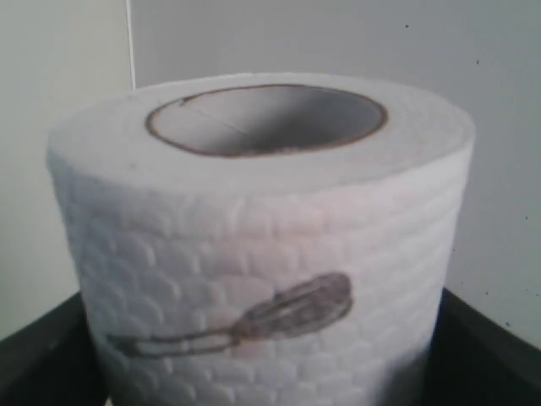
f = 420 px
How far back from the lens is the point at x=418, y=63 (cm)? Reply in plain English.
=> That's 40.9 centimetres.
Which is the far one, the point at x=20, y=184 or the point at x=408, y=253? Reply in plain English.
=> It's the point at x=20, y=184.
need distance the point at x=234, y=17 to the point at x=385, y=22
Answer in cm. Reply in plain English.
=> I'd say 20.3 centimetres.
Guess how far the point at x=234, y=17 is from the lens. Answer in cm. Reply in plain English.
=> 53.4 centimetres, roughly.
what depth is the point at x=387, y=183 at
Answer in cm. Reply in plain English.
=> About 6.0 centimetres.
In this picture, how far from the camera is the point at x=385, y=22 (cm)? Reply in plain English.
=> Maybe 41.9 centimetres.
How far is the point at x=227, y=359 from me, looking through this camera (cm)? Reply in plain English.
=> 6.4 centimetres.
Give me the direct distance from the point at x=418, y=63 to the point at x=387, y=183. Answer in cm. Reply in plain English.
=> Straight line: 39.0 centimetres.
